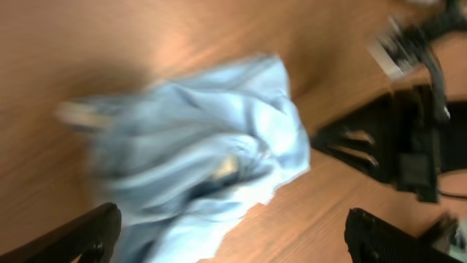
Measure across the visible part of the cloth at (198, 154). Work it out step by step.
Real size ≈ 18.9 cm
Endpoints: (179, 79), (220, 242)
Apparent size = √((220 − 179)² + (242 − 79)²) = 168 px
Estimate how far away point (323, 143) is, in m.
0.251
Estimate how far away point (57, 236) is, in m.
0.065
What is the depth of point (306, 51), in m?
0.302
